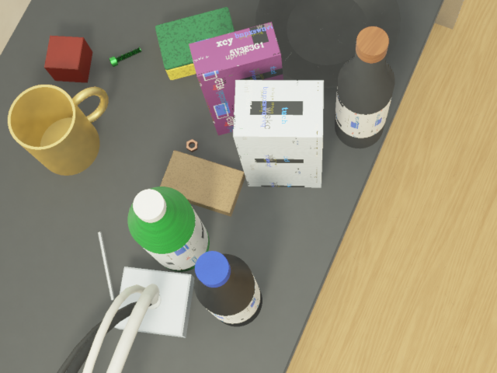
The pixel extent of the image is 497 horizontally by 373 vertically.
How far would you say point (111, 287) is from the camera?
0.92m

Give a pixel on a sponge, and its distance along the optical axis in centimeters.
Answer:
[186,33], 95.9 centimeters

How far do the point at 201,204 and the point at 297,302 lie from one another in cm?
16.1

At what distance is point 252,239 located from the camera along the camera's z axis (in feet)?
3.02

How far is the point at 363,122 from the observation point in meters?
0.85

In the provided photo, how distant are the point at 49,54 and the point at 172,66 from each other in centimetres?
15.6

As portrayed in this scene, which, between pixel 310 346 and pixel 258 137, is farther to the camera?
pixel 310 346

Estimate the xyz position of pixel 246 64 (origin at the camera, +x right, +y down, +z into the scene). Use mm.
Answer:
(-2, -124, 787)

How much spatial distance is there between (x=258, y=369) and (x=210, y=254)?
24.9 cm

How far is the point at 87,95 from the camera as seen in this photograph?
894 mm

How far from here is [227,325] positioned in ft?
2.94

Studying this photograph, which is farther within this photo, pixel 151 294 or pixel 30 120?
pixel 30 120

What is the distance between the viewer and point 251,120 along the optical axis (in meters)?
0.76

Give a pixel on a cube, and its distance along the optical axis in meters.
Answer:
(68, 59), 0.956 meters

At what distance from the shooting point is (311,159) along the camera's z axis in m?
0.82

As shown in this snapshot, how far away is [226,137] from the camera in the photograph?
0.96 m

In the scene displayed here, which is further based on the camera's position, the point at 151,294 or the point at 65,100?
the point at 65,100

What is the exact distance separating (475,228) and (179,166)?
3.121 feet

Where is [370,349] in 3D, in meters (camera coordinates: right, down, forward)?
(0.256, 0.343, 1.628)
